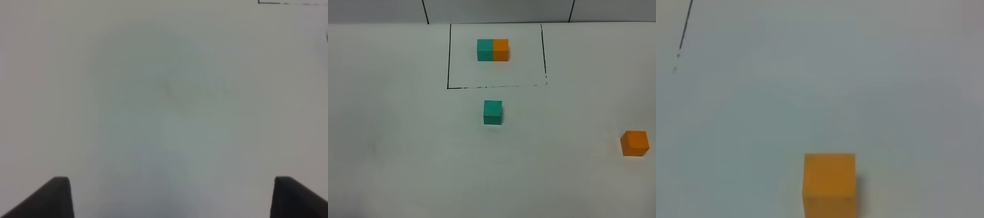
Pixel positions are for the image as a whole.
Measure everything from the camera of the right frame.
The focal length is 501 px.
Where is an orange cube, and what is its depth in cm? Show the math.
Pixel: (830, 185)
Endpoints: (803, 187), (855, 187)
Size in pixels = 855 - 803 = 52 px
Real size ≈ 3.9 cm
Distance from the camera = focal length * real size / size in pixels = 501 * 3.9 / 52 = 37.6 cm
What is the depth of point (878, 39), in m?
0.527
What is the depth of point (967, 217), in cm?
38.5
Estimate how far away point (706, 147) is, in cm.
46.7
